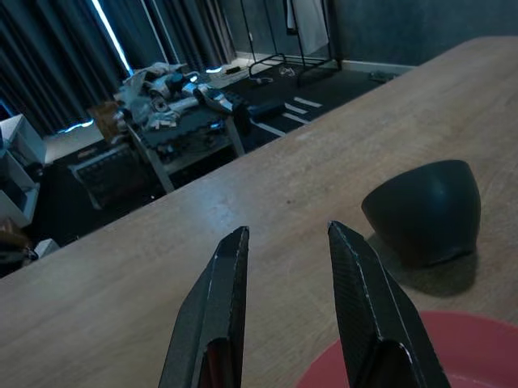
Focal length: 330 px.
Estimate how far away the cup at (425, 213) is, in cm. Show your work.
Actual span: about 7.7 cm
Opposite edges: (410, 169), (442, 263)
Span in the image = sqrt((442 - 410)^2 + (263 - 169)^2) = 99 px
Distance = focal length * actual span / span in the image = 330 * 7.7 / 99 = 25.7 cm
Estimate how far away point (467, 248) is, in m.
0.252
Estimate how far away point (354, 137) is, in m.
0.501
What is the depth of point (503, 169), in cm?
34.9
